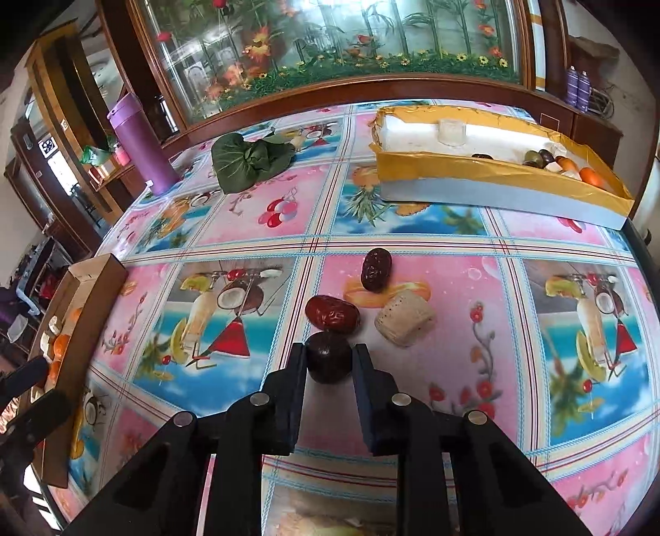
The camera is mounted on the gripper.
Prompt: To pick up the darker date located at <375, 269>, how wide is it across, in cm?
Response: 1.9 centimetres

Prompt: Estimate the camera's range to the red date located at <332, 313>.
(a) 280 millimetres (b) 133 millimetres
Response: (b)

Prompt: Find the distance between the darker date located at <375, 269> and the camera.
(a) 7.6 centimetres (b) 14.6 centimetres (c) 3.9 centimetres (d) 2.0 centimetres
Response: (b)

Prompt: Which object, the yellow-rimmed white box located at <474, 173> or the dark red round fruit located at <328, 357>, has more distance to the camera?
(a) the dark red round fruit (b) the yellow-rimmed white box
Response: (b)

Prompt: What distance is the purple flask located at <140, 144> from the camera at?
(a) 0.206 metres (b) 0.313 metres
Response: (b)

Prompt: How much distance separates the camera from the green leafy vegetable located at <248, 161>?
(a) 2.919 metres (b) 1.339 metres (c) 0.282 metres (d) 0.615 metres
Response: (c)

